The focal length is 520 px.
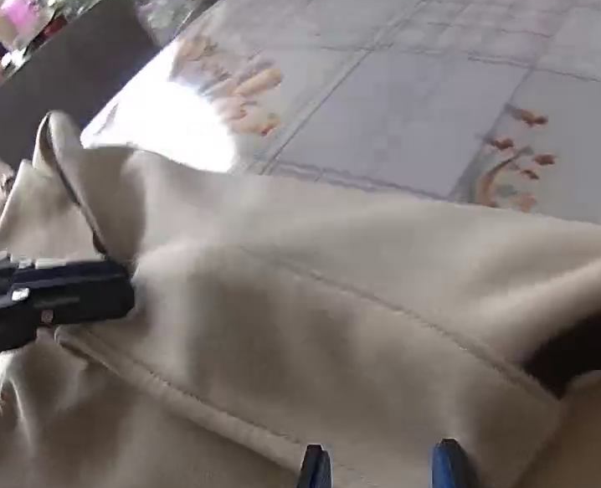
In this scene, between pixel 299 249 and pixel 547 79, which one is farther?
pixel 547 79

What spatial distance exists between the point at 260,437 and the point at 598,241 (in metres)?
0.108

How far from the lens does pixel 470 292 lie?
121 mm

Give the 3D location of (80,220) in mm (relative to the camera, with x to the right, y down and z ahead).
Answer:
(-128, -18, 280)

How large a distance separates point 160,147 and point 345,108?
0.417 feet

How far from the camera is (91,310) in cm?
19.2

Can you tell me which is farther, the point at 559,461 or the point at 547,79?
the point at 547,79

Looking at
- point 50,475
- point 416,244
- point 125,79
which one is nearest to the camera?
point 416,244

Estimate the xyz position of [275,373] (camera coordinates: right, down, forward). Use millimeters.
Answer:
(-7, 36, 141)

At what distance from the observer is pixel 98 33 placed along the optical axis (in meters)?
1.226

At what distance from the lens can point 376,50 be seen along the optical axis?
11.49 inches

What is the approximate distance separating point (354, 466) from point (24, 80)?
56.22 inches

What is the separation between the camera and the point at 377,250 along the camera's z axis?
143 millimetres

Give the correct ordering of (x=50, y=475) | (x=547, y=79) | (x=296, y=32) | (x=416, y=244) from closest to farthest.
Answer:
(x=416, y=244)
(x=50, y=475)
(x=547, y=79)
(x=296, y=32)

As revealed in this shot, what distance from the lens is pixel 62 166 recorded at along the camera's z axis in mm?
246

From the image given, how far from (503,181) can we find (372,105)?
0.090 m

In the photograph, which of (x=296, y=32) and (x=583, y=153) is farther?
(x=296, y=32)

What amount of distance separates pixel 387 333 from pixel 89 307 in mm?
126

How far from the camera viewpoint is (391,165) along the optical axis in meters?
0.224

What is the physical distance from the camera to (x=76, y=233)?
0.906 ft

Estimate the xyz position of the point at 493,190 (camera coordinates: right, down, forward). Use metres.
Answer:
(0.075, -0.023, 0.192)

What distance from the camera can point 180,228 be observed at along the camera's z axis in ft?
0.654
